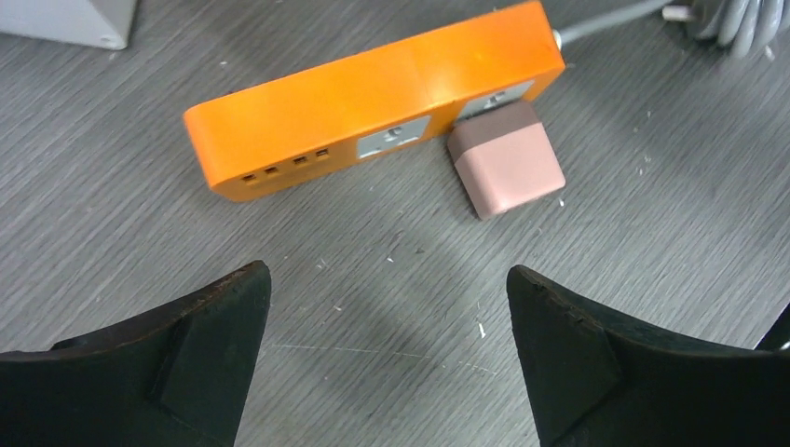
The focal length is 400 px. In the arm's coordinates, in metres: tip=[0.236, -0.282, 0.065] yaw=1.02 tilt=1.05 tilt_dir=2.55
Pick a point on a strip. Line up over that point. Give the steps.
Strip: at (373, 98)
Spot straight below the gripper: (381, 279)
Gap right in the picture ≈ -0.007 m
Gap up in the picture ≈ 0.069 m
Picture right, in the arm's axes = (cos(yaw), sin(yaw)) = (cos(1.02), sin(1.02)) = (0.523, 0.852)
Picture up, in the arm's axes = (-sin(yaw), cos(yaw)) = (-0.852, 0.523)
Move = gap right * picture right + gap up * picture up = -0.007 * (0.523, 0.852) + 0.069 * (-0.852, 0.523) = (-0.062, 0.030) m
New position = tip + move = (0.236, -0.282) + (-0.062, 0.030) = (0.174, -0.252) m
Distance to move = sqrt((-0.062)^2 + 0.030^2) = 0.069 m
Lined up already (within 0.02 m)? 0.069 >= 0.02, so no
